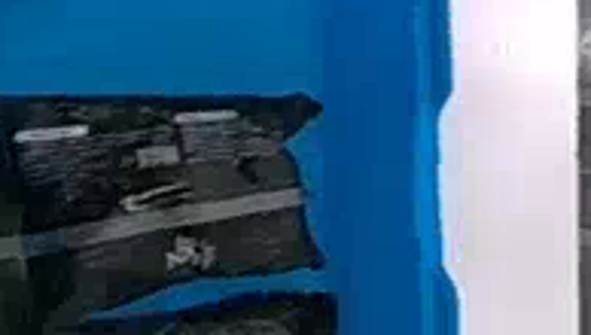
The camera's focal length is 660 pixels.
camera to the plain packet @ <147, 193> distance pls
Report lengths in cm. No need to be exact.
28 centimeters
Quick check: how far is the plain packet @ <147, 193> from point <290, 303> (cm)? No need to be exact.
8 centimeters
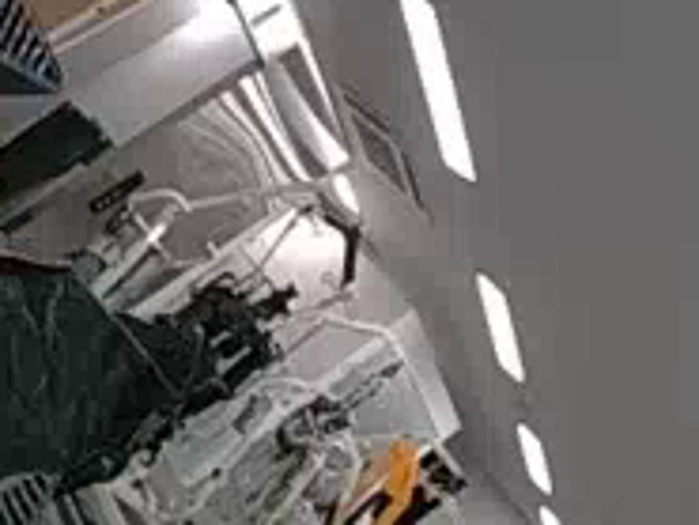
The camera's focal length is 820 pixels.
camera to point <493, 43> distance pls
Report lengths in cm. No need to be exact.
370 centimeters
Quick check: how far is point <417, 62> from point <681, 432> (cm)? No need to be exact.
249 centimeters
